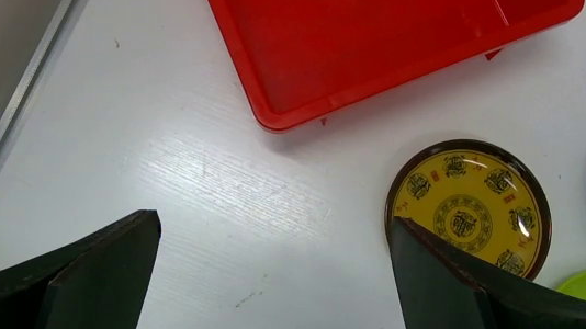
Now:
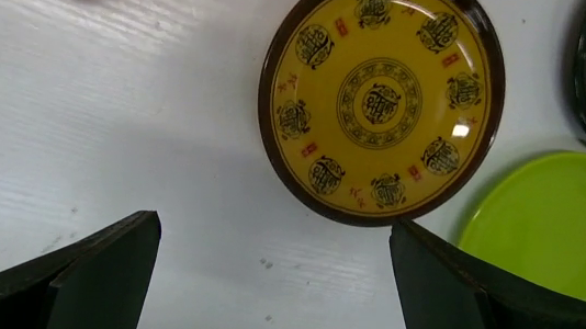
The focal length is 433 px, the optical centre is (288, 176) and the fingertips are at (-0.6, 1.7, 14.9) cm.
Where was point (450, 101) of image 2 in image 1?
[512, 225]
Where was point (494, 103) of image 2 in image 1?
[544, 227]
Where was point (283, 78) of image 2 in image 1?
[399, 203]
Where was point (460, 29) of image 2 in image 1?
[513, 179]
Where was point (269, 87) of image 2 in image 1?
[391, 208]
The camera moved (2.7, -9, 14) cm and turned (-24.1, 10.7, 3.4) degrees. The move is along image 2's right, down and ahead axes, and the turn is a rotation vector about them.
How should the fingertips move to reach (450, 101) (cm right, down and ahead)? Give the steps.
In image 1: (512, 225)
Lens distortion: small
With the camera's turn undone = (512, 225) rotated by (24.1, -10.7, -3.4) degrees = (421, 30)
Shift in y = 30 - 101 = -71 px
Pixels from centre = 30 - 176 = -146 px
Depth = (focal length * move down - pixels from centre * move ahead) / shift = (433 * (-9) - (-146) * 14) / (-71) = (-3897 - (-2044)) / (-71) = -1853 / (-71) = 26.1 cm
Right of the camera = (x - centre x) * depth / focal length = (450 - 288) * 26.1 / 433 = 9.8 cm
Down from the camera = (y - centre y) * depth / focal length = (101 - 176) * 26.1 / 433 = -4.5 cm
From the fingertips = (right, down, depth) - fingertips = (9.8, -4.5, 26.1) - (-0.6, 1.7, 14.9) = (10.4, -6.2, 11.2) cm
Between the fingers? no
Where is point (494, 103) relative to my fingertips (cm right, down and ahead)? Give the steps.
In image 1: (544, 227)
Lens distortion: small
With the camera's turn undone = (544, 227) rotated by (24.1, -10.7, -3.4) degrees = (450, 31)
Shift in y = 31 - 103 = -72 px
Pixels from centre = 31 - 176 = -145 px
Depth = (focal length * move down - pixels from centre * move ahead) / shift = (433 * (-9) - (-145) * 14) / (-72) = (-3897 - (-2030)) / (-72) = -1867 / (-72) = 25.9 cm
Right of the camera = (x - centre x) * depth / focal length = (494 - 288) * 25.9 / 433 = 12.3 cm
Down from the camera = (y - centre y) * depth / focal length = (103 - 176) * 25.9 / 433 = -4.4 cm
From the fingertips = (right, down, depth) - fingertips = (12.3, -4.4, 25.9) - (-0.6, 1.7, 14.9) = (12.9, -6.1, 11.0) cm
Between the fingers? no
